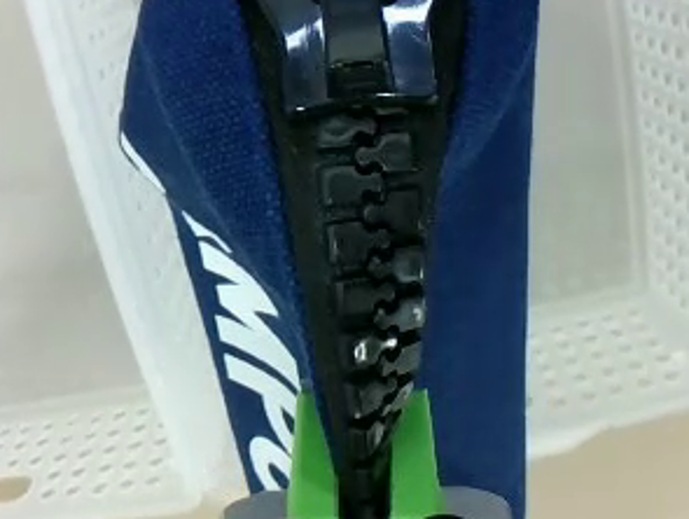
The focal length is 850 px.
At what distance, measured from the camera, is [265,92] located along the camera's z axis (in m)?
0.113

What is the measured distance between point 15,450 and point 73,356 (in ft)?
0.170

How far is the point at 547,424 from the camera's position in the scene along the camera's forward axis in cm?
31.1

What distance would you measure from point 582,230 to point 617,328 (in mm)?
45

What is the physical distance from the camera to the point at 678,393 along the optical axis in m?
0.305

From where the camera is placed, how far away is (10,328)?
368 millimetres

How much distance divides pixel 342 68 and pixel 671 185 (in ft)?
0.799

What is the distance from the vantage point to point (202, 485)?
1.025 feet

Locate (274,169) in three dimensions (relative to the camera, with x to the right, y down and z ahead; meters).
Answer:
(-0.010, -0.012, 0.114)

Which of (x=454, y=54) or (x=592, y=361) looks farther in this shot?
(x=592, y=361)

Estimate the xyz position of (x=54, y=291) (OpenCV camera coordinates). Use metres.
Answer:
(-0.128, 0.015, 0.361)

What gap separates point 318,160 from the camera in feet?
0.356

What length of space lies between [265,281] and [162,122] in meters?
0.029

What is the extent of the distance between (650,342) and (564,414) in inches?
2.19

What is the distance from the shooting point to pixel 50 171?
0.340m

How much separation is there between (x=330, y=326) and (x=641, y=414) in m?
0.226

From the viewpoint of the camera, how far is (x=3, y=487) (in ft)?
1.120

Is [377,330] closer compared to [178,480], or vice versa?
[377,330]

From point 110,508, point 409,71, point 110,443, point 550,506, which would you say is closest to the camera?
point 409,71

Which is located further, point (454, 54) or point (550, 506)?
point (550, 506)

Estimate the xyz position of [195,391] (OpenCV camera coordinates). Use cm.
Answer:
(-5.7, 5.0, 31.6)

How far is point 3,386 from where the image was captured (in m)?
0.380

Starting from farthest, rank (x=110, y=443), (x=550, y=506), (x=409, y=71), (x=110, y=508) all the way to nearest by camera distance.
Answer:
(x=550, y=506) → (x=110, y=443) → (x=110, y=508) → (x=409, y=71)
